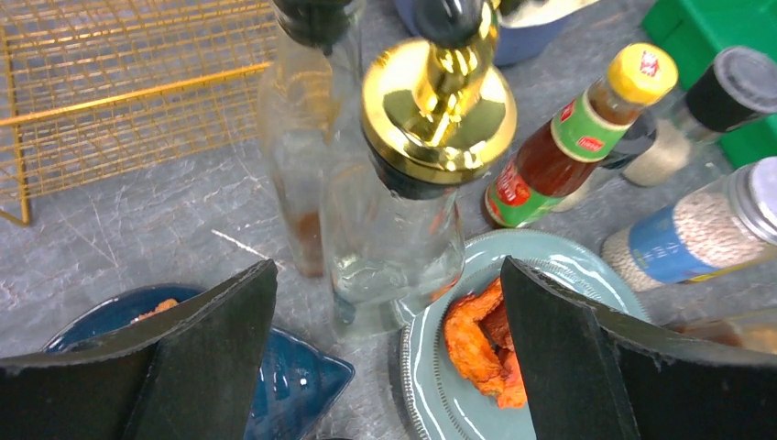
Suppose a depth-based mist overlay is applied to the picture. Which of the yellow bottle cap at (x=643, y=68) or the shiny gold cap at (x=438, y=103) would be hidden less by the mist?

The shiny gold cap.

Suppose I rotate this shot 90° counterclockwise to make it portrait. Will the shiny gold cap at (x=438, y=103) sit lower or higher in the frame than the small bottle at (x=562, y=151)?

Lower.

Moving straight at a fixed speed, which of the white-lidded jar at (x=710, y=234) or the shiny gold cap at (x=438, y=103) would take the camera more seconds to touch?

The white-lidded jar.

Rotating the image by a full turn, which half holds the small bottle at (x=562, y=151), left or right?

Right.

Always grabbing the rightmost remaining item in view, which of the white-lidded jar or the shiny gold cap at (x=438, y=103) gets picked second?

The shiny gold cap.

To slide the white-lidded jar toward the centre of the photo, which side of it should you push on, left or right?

Right.

